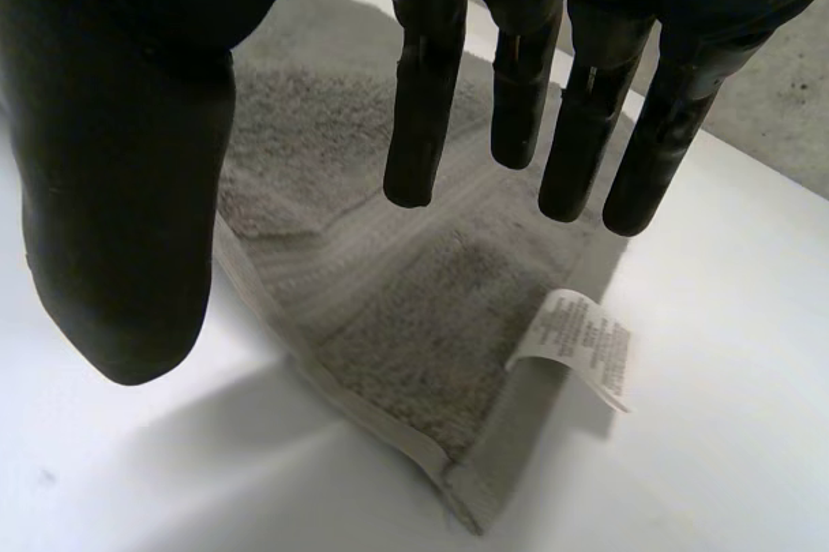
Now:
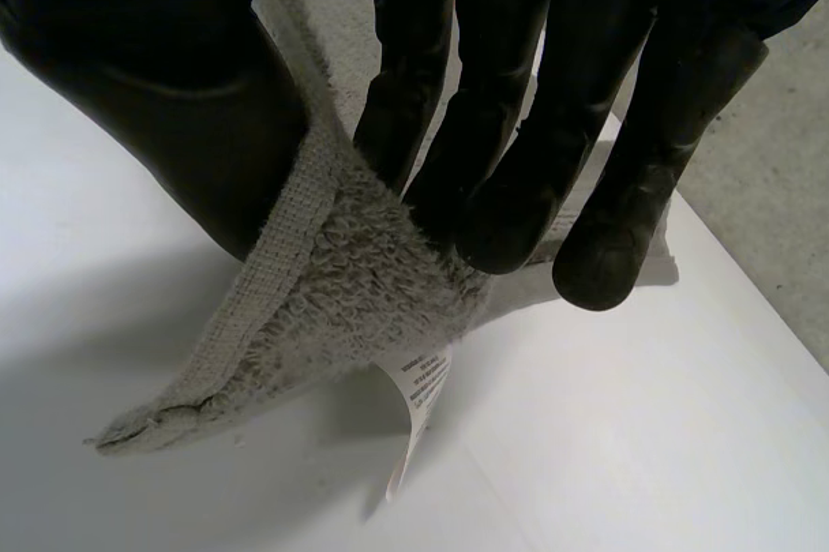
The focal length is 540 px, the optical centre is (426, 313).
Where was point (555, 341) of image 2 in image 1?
[716, 372]
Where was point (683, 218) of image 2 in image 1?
[799, 200]
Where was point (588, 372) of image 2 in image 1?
[764, 397]
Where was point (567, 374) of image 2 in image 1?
[743, 404]
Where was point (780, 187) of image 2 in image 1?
out of view
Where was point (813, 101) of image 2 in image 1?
out of view
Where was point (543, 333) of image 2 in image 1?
[700, 367]
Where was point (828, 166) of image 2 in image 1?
out of view
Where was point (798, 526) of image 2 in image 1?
out of view
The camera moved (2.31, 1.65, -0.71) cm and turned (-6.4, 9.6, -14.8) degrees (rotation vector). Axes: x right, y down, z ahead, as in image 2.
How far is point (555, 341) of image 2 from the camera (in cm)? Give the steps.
Same point in image 1: (716, 372)
Lens distortion: small
With the camera's turn undone = (716, 372) rotated by (6.4, -9.6, 14.8) degrees = (592, 365)
Disparity in x = 592 - 555 = 37 px
Pixels from centre = 592 - 426 = 166 px
Depth = (focal length * move right - pixels from centre * move ahead) / disparity = (540 * 2.31 - 166 * (-0.71)) / 37 = (1247.4 - (-117.86)) / 37 = 1365.26 / 37 = 36.9 cm
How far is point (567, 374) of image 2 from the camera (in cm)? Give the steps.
Same point in image 1: (743, 404)
Lens distortion: small
With the camera's turn undone = (743, 404) rotated by (6.4, -9.6, 14.8) degrees = (605, 399)
Disparity in x = 605 - 567 = 38 px
Pixels from centre = 605 - 426 = 179 px
Depth = (focal length * move right - pixels from centre * move ahead) / disparity = (540 * 2.31 - 179 * (-0.71)) / 38 = (1247.4 - (-127.09)) / 38 = 1374.49 / 38 = 36.2 cm
